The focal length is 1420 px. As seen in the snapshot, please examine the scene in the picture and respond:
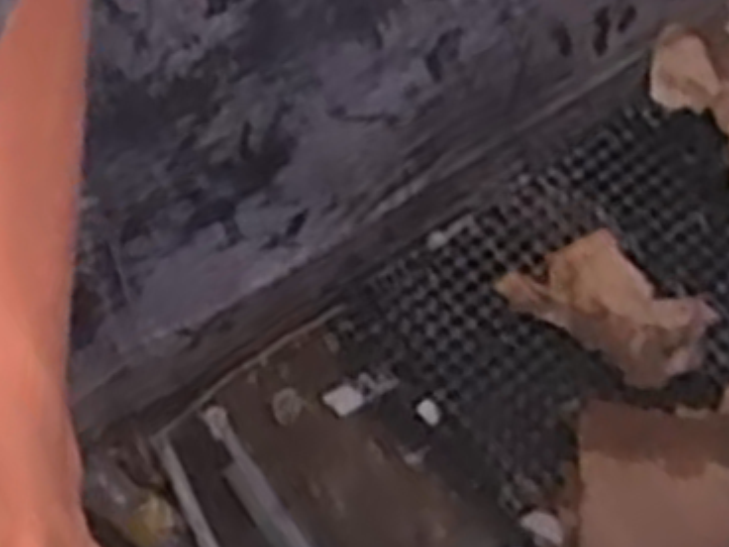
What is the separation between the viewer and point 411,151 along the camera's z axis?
1685 millimetres

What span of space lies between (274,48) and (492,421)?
66.7 centimetres

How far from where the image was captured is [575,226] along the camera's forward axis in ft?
6.239

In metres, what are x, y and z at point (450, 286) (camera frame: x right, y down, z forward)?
(0.111, 0.017, 1.873)

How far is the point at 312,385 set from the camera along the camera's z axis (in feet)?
5.985

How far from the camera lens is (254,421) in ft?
5.894

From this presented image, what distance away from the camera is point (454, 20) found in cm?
149.8

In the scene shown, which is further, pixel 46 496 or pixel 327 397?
pixel 327 397

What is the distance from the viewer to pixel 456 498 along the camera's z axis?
5.811ft

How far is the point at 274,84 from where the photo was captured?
135.4 cm

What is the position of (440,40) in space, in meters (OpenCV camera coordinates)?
(0.079, -0.246, 1.513)

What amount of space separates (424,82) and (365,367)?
0.427 metres

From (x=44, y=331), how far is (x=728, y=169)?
168.8 centimetres

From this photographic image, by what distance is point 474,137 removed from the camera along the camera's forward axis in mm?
1780

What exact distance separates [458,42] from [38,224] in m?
1.218

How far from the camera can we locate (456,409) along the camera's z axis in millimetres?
1804

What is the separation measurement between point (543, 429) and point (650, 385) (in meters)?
0.144

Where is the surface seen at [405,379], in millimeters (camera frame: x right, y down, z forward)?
(51, 136, 1826)

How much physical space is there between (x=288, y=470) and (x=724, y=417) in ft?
1.757
